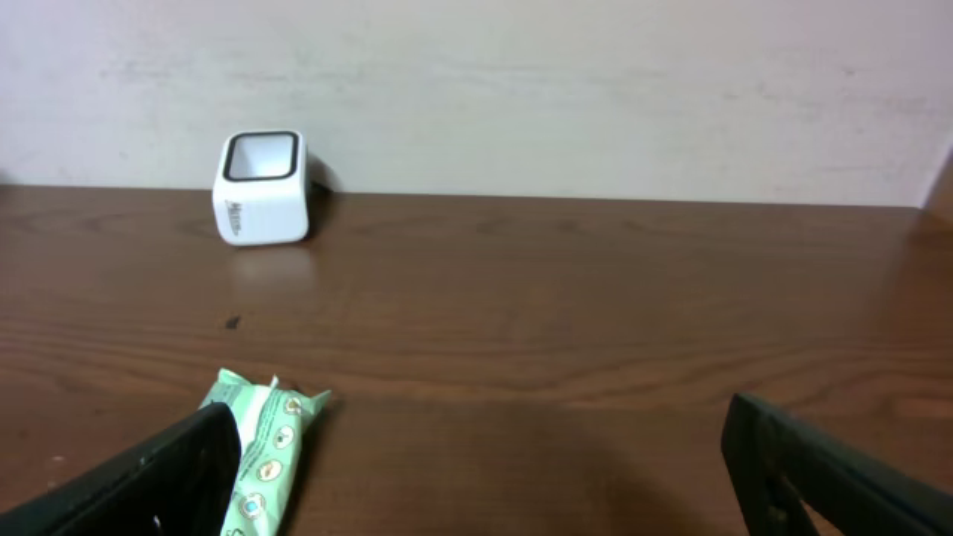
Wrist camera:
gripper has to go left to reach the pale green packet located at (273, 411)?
Yep

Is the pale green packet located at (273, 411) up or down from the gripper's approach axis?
down

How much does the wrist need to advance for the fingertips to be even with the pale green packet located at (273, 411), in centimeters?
13.4

